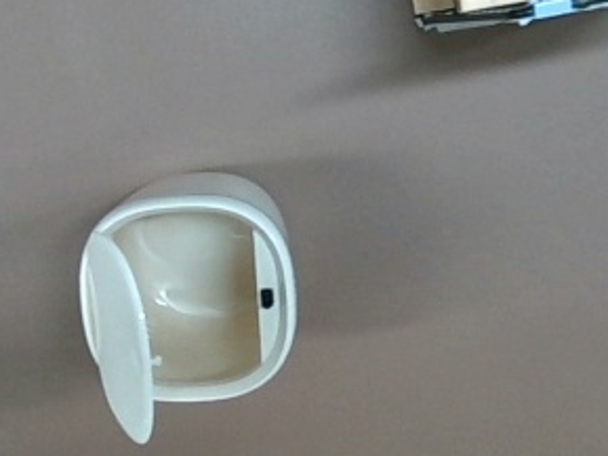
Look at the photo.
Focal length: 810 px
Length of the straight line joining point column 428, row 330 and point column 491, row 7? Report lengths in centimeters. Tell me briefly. From point column 428, row 330 to point column 491, row 7 it is 28.8 centimeters.
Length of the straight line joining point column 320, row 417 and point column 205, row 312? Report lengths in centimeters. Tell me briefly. From point column 320, row 417 to point column 205, row 312 it is 17.8 centimeters.
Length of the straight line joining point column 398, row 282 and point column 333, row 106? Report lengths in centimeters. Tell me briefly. From point column 398, row 282 to point column 333, row 106 it is 14.7 centimeters.
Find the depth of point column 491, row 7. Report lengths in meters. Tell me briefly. Point column 491, row 7 sits 0.442 meters from the camera.
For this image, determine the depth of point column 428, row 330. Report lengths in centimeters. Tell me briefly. In camera coordinates, point column 428, row 330 has a depth of 64.9 centimeters.
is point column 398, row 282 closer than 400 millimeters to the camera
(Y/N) N
